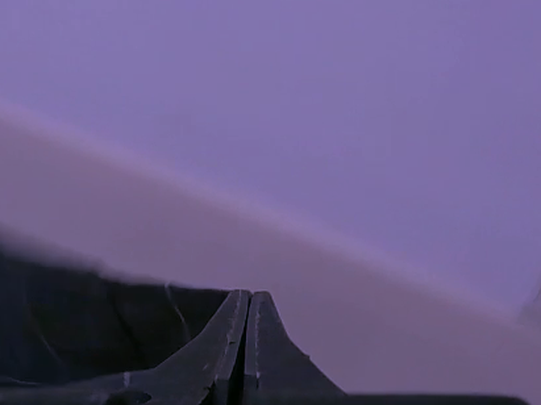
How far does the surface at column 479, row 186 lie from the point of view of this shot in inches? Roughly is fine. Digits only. 19
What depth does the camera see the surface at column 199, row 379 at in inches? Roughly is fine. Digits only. 3
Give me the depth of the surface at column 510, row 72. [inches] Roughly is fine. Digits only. 18
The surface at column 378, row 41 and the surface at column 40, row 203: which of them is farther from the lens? surface at column 40, row 203
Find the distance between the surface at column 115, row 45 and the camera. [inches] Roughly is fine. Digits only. 23
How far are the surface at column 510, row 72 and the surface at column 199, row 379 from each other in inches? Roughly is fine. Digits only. 18
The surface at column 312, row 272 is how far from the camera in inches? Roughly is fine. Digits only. 21
